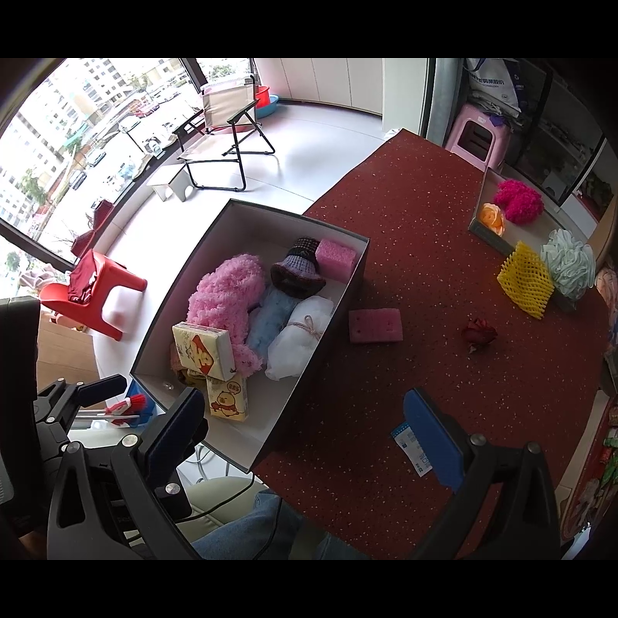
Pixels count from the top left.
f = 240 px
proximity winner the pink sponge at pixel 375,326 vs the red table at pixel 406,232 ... pink sponge
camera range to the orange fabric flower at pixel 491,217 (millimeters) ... 272
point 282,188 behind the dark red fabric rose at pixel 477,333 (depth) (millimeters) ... 832
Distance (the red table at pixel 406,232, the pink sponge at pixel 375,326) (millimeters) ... 168
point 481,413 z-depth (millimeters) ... 242
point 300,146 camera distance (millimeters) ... 1154
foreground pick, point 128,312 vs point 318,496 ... point 318,496
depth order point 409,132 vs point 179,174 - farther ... point 179,174
